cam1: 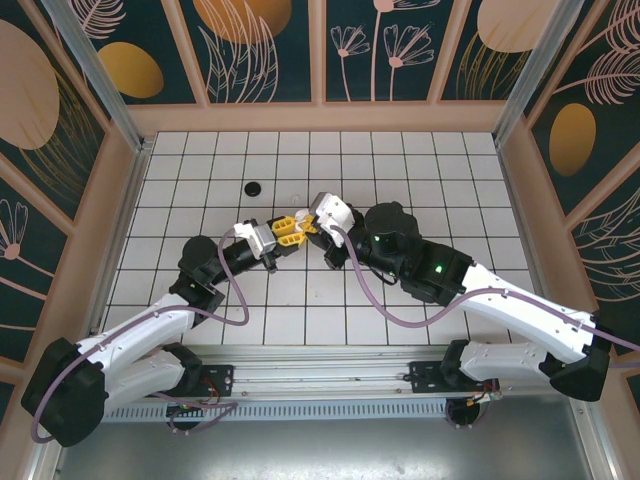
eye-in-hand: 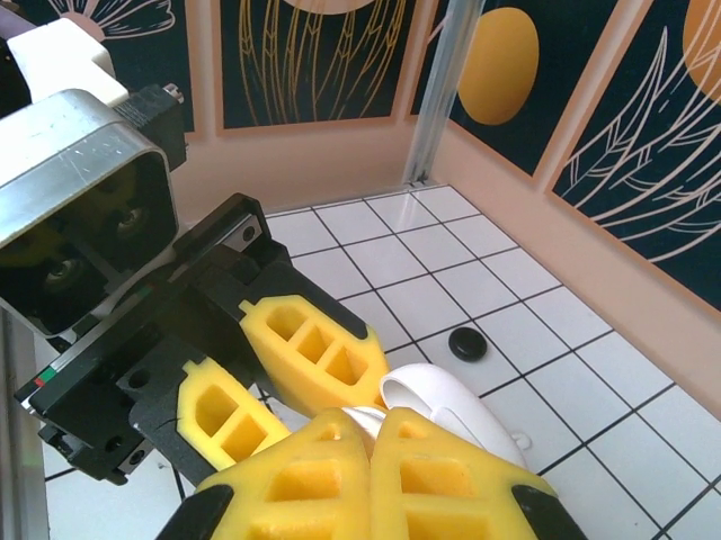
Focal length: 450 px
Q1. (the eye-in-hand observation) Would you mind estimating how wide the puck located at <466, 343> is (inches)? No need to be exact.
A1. 2 inches

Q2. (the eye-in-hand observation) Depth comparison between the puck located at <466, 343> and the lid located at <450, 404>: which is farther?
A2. The puck

